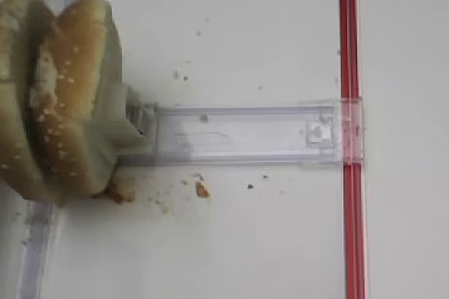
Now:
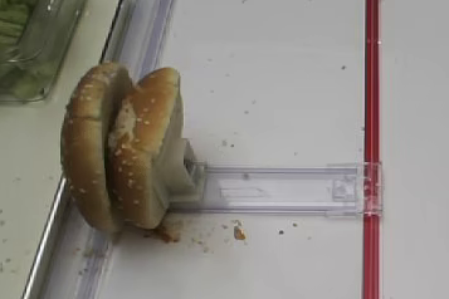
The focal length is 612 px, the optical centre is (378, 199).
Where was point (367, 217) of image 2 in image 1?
[347, 166]
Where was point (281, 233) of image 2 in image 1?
[249, 187]
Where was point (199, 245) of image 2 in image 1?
[157, 205]
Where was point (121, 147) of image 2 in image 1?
[44, 112]
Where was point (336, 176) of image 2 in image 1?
[309, 116]
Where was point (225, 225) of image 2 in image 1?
[185, 180]
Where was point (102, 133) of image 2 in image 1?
[18, 95]
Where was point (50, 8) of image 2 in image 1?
out of view
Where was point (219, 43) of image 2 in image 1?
out of view
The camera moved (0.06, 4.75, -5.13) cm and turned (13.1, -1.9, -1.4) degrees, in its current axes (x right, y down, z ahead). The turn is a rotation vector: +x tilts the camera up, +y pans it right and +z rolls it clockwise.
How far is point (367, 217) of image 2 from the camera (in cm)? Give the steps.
Same point in image 1: (347, 166)
Lens distortion: small
Corrected for the turn = (347, 166) rotated by (-13.1, 1.9, 1.4) degrees = (366, 307)
Parallax in y = 307 - 217 = 90 px
Pixels from centre = 307 - 199 = 108 px
Depth = (focal length × move down - pixels from centre × move ahead) / parallax = (612 × 4.75 - 108 × (-5.13)) / 90 = (2907 - (-554.04)) / 90 = 3461.04 / 90 = 38.5 cm
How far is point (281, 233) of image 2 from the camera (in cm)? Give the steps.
Same point in image 1: (249, 187)
Lens distortion: small
Corrected for the turn = (249, 187) rotated by (-13.1, 1.9, 1.4) degrees = (266, 325)
Parallax in y = 325 - 233 = 92 px
Pixels from centre = 325 - 199 = 126 px
Depth = (focal length × move down - pixels from centre × move ahead) / parallax = (612 × 4.75 - 126 × (-5.13)) / 92 = (2907 - (-646.38)) / 92 = 3553.38 / 92 = 38.6 cm
